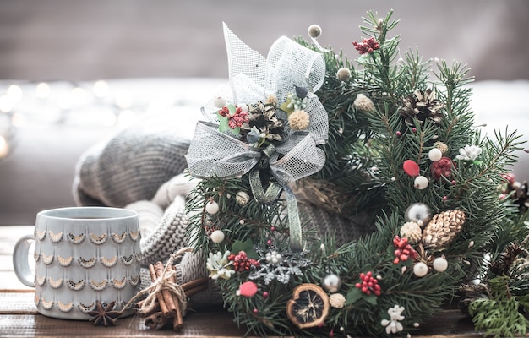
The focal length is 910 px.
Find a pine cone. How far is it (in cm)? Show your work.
Location: (443, 229)
Edges: (424, 246), (462, 211)
Size in pixels = √((462 − 424)² + (246 − 211)²) = 52 px
Physical size ≈ 4.6 cm
Depth = focal length × physical size ÷ size in pixels = 910 × 4.6 ÷ 52 = 80.5 cm
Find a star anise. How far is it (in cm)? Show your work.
Location: (104, 314)
Edges: (88, 313), (120, 312)
Size in pixels = √((120 − 88)² + (313 − 312)²) = 32 px
Physical size ≈ 2.9 cm
Depth = focal length × physical size ÷ size in pixels = 910 × 2.9 ÷ 32 = 82.5 cm
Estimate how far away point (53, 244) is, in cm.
83.0
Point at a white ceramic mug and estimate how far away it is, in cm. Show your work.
Location: (80, 259)
Edges: (21, 280), (139, 239)
Size in pixels = √((139 − 21)² + (280 − 239)²) = 125 px
Physical size ≈ 11.4 cm
Depth = focal length × physical size ÷ size in pixels = 910 × 11.4 ÷ 125 = 83.0 cm
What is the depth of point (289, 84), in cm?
86.1
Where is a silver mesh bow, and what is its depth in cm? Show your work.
Location: (257, 89)
Edges: (253, 194), (280, 37)
Size in pixels = √((280 − 253)² + (194 − 37)²) = 159 px
Physical size ≈ 14.8 cm
Depth = focal length × physical size ÷ size in pixels = 910 × 14.8 ÷ 159 = 84.7 cm
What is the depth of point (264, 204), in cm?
85.0
